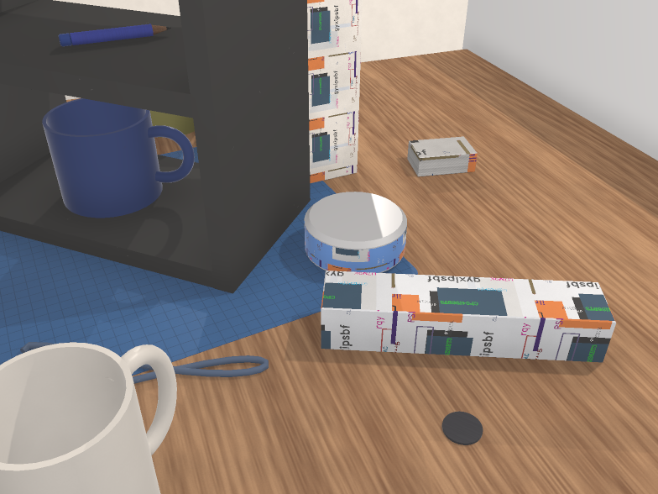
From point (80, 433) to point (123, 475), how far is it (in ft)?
0.230

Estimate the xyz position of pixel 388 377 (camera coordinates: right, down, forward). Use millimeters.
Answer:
(40, 87, 433)

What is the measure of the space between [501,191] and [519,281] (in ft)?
0.656

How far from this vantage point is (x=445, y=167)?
660mm

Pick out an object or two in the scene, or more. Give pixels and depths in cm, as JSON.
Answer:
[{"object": "box", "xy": [466, 316], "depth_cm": 42.9}, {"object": "mug", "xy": [109, 159], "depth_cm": 53.5}, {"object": "coin", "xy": [462, 428], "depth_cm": 39.6}]

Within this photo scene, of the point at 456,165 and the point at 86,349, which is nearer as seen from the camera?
the point at 86,349

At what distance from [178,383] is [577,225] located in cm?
37.7

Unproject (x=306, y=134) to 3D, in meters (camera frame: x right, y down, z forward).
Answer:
(-0.020, -0.100, 0.576)

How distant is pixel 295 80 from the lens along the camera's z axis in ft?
1.735

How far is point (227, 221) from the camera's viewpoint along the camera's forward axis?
46.9 centimetres

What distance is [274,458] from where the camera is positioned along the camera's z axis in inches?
14.98

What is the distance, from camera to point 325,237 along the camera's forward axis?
1.671 feet

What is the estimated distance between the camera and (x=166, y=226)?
0.553m

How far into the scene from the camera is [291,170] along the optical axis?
56.2 centimetres

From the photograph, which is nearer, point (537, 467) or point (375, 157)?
point (537, 467)

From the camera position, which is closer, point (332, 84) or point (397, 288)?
point (397, 288)

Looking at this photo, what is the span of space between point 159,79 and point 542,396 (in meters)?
0.330

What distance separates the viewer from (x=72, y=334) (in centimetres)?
46.6
